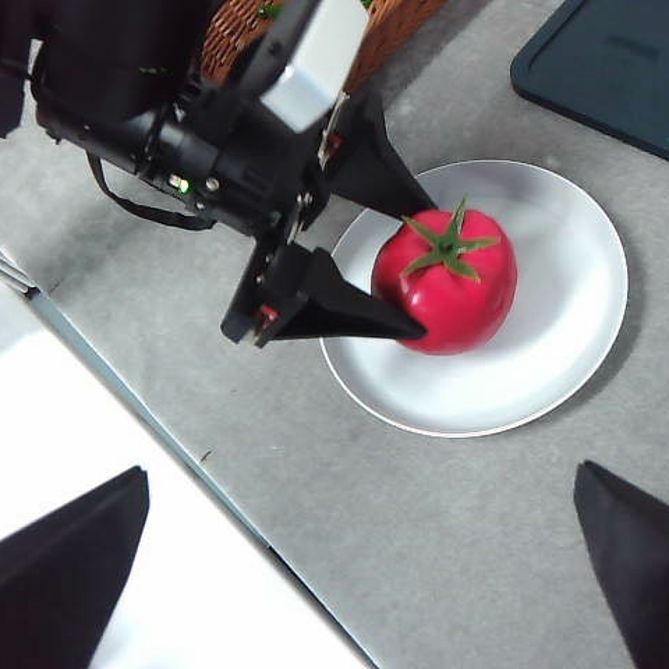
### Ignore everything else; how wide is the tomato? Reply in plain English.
0.070 m or so.

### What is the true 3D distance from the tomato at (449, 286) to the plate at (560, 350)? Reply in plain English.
My estimate is 0.085 m.

